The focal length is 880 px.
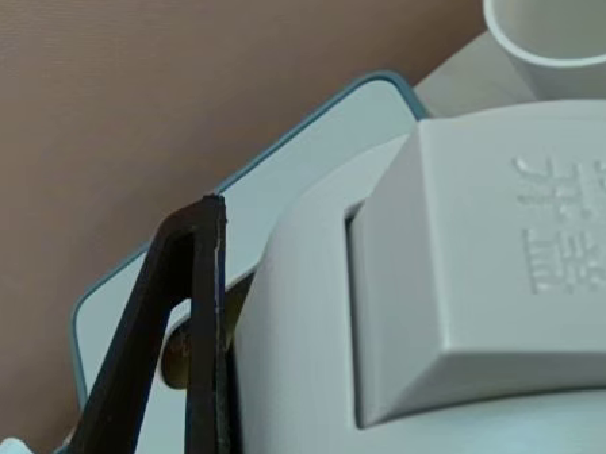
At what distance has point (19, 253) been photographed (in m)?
0.391

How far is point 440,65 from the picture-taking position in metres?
0.456

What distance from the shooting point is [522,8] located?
12.51 inches

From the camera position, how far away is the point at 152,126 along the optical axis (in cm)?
38.6

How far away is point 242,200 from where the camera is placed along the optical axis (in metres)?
0.356

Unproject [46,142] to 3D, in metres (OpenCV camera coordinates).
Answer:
(-0.108, -0.036, 0.364)

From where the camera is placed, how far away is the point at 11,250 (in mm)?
388

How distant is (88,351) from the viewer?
36.2 cm

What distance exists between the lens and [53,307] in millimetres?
420

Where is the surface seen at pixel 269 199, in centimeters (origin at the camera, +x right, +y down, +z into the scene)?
(-1.4, -1.1, 35.0)

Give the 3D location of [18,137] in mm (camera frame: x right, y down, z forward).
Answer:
(-118, -37, 355)

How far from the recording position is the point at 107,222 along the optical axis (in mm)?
407
